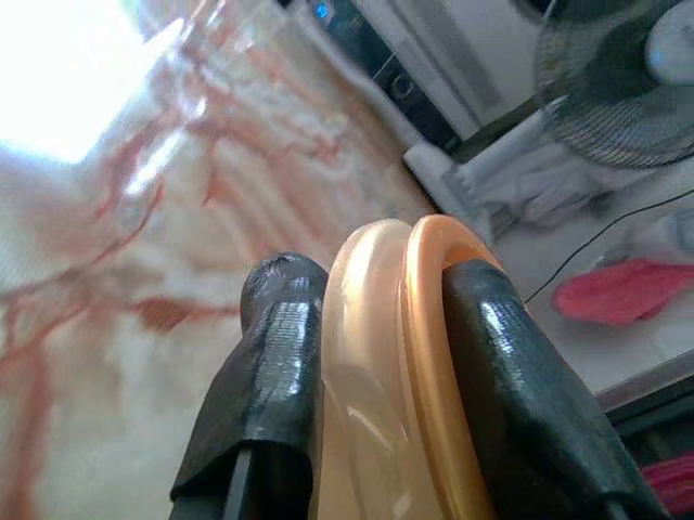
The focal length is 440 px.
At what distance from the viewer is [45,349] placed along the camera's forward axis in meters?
0.118

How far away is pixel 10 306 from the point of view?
11.7 centimetres

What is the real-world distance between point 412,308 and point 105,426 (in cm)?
9.6

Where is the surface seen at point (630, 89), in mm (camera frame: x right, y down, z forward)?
(394, -249, 635)

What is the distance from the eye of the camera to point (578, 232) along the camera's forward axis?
0.943m

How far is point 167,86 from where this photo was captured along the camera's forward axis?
251mm

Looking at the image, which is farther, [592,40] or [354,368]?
[592,40]

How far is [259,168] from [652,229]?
0.797 m

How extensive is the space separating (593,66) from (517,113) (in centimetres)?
43.7

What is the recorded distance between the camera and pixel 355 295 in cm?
7.6

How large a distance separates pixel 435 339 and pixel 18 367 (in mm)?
106

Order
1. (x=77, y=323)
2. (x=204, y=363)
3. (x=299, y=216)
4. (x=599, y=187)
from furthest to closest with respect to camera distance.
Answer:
(x=599, y=187) > (x=299, y=216) > (x=204, y=363) > (x=77, y=323)

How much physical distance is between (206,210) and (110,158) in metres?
0.047

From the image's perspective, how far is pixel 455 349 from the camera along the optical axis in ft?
0.233

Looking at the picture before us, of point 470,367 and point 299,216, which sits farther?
point 299,216

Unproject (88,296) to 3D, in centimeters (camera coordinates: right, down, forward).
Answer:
(-8.4, 1.1, 13.7)

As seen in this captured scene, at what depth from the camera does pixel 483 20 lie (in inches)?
35.11

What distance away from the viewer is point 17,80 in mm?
164

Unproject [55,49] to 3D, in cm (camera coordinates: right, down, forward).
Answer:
(-13.1, -9.3, 19.1)

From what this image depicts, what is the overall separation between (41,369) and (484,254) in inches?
4.65

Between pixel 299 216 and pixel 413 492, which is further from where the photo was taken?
pixel 299 216

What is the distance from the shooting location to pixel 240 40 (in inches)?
16.18

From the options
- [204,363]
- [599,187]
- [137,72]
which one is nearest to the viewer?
[204,363]
